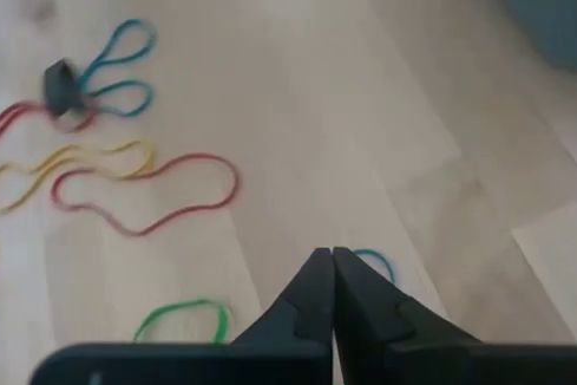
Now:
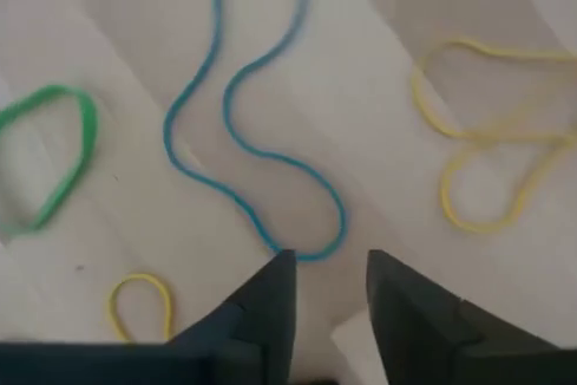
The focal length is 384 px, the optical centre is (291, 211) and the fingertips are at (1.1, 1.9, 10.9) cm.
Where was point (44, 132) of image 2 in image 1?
[187, 326]
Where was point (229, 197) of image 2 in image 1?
out of view
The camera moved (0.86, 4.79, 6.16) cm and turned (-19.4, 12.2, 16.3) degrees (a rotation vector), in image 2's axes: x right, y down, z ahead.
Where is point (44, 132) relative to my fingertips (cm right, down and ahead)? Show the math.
Match in image 1: (187, 326)
Lens distortion: small
Without the rotation = (187, 326) rotated by (19.4, -12.2, -16.3) degrees = (122, 234)
Disparity in y = 234 − 132 = 102 px
Pixels from centre = 234 − 211 = 23 px
Depth = (focal length × move down − pixels from centre × move ahead) ÷ disparity = (384 × 4.79 − 23 × 6.16) ÷ 102 = (1839.36 − 141.68) ÷ 102 = 1697.68 ÷ 102 = 16.6 cm
Right of the camera = (x − centre x) × depth ÷ focal length = (44 − 291) × 16.6 ÷ 384 = -10.7 cm
Down from the camera = (y − centre y) × depth ÷ focal length = (132 − 211) × 16.6 ÷ 384 = -3.4 cm
Offset = (right, down, depth) − fingertips = (-10.7, -3.4, 16.6) − (1.1, 1.9, 10.9) = (-11.8, -5.3, 5.7) cm
Between the fingers? no
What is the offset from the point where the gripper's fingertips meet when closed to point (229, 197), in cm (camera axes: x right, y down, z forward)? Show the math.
Match in image 1: out of view, so can't triangulate
Estimated depth ≈ 15.7 cm
Right of the camera = (x − centre x) × depth ÷ focal length = (229 − 291) × 15.7 ÷ 384 = -2.5 cm
Down from the camera = (y − centre y) × depth ÷ focal length = (197 − 211) × 15.7 ÷ 384 = -0.6 cm
Offset = (right, down, depth) − fingertips = (-2.5, -0.6, 15.7) − (1.1, 1.9, 10.9) = (-3.6, -2.5, 4.8) cm
Between the fingers? no
